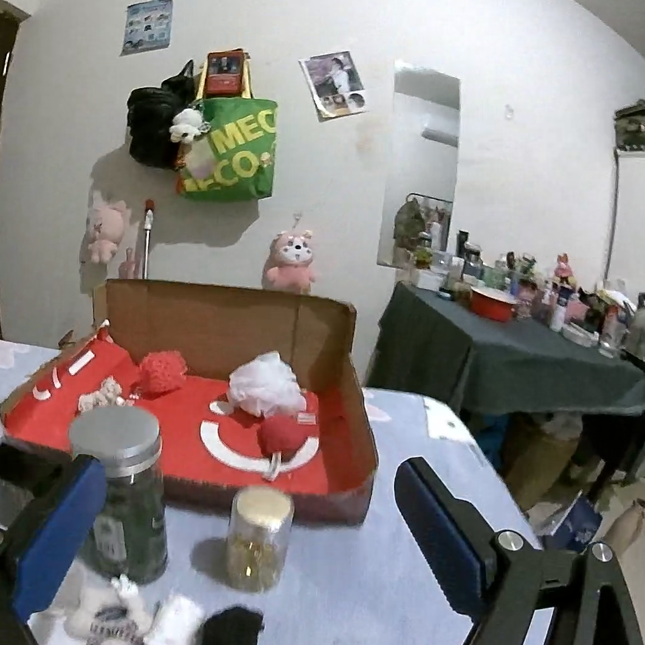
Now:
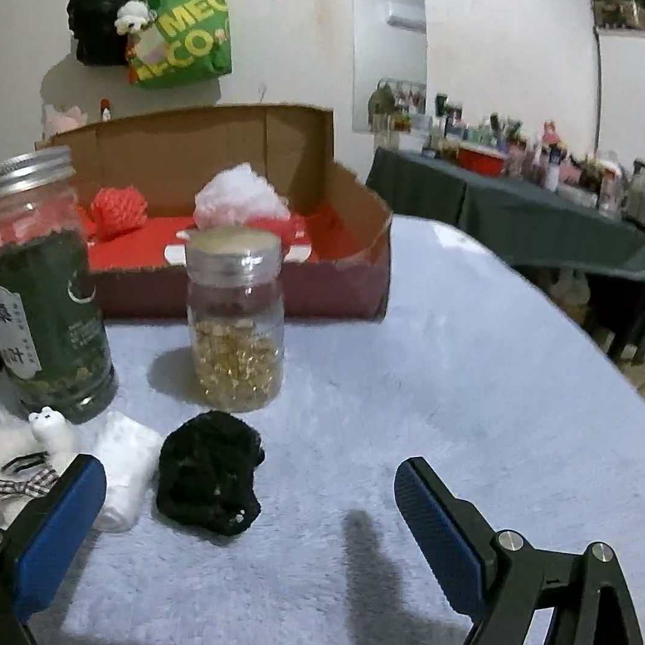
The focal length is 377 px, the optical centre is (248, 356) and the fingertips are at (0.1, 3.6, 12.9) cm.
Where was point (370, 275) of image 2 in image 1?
[356, 502]
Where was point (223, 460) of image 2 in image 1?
[242, 638]
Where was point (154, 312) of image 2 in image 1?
[194, 501]
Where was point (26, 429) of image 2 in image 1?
[111, 591]
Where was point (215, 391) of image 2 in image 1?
[237, 580]
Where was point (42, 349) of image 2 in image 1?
[129, 549]
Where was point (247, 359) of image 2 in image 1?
[262, 568]
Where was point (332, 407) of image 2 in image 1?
[311, 595]
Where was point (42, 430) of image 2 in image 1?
[124, 596]
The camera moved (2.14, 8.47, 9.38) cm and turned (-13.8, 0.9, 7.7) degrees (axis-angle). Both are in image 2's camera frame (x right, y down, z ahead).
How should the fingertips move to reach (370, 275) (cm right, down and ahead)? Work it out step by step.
Same point in image 1: (356, 502)
Lens distortion: too large to triangulate
Depth by eye: about 21.0 cm
Right of the camera: about 7.2 cm
Down from the camera: about -4.8 cm
Offset = (right, down, depth) - fingertips = (7.2, -4.8, 21.0) - (0.1, 3.6, 12.9) = (7.1, -8.4, 8.1) cm
Is that point where the fingertips would close? no
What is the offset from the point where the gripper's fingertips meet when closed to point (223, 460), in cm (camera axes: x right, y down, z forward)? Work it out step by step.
Same point in image 1: (242, 638)
Lens distortion: too large to triangulate
Depth by eye: about 12.2 cm
Right of the camera = (x - centre x) * depth / focal length = (223 - 248) * 12.2 / 377 = -0.8 cm
Down from the camera = (y - centre y) * depth / focal length = (460 - 356) * 12.2 / 377 = 3.4 cm
Offset = (right, down, depth) - fingertips = (-0.8, 3.4, 12.2) - (0.1, 3.6, 12.9) = (-0.9, -0.2, -0.7) cm
Is that point where the fingertips would close? yes
